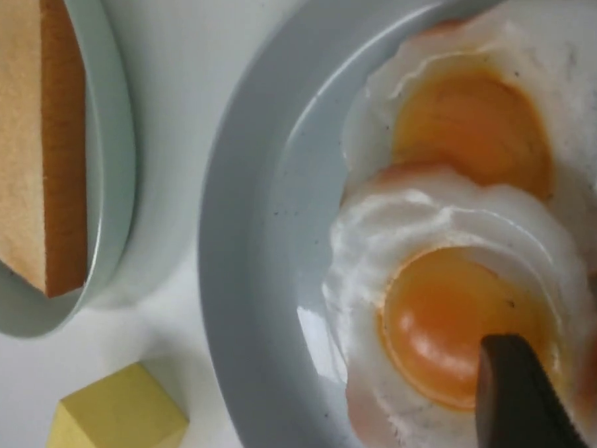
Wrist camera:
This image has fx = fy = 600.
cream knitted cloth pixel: no cream knitted cloth in this image
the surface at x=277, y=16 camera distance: 17 cm
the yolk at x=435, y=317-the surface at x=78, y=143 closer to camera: the yolk at x=435, y=317
